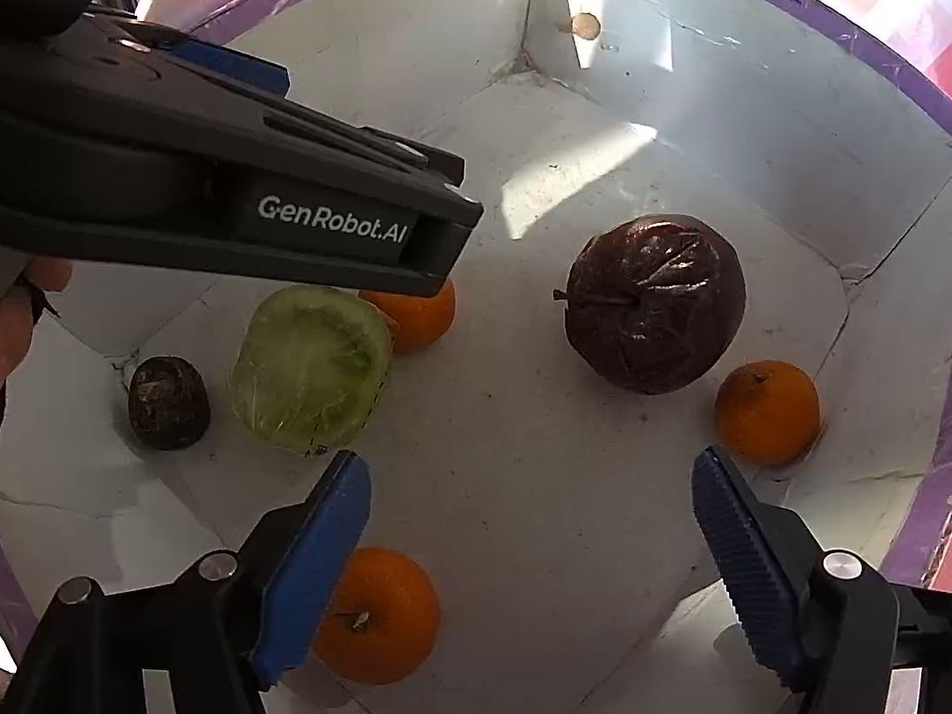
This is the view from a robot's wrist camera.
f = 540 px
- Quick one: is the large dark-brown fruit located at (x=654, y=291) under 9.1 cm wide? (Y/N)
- Y
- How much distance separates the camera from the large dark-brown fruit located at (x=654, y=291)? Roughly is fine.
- The large dark-brown fruit located at (x=654, y=291) is at a depth of 17 cm.
